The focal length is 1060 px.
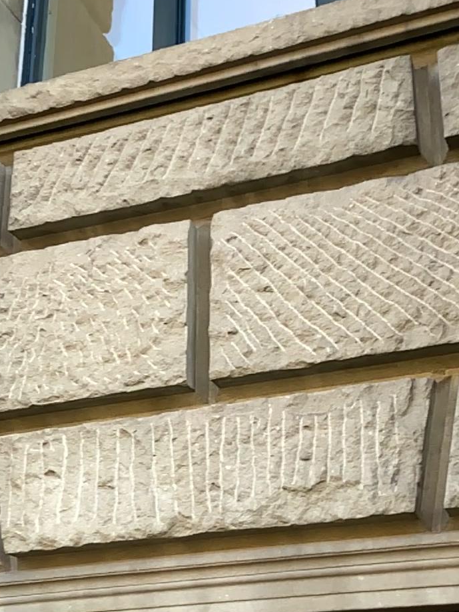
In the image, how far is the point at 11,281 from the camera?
2.74 m

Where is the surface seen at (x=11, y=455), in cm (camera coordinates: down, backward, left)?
(36, -254, 52)

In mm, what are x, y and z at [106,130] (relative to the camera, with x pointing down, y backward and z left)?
(-458, -2832, 321)

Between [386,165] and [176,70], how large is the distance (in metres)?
0.65

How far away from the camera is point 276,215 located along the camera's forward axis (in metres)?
2.53

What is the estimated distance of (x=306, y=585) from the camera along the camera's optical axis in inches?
86.2

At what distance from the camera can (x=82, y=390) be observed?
2519 mm

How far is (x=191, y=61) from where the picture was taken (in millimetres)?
2808

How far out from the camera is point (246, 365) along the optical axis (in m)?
2.39

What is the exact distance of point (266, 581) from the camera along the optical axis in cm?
222

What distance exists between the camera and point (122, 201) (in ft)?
8.94

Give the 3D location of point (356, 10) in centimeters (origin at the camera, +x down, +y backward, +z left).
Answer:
(-72, -266, -31)

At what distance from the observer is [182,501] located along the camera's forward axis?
7.54 feet
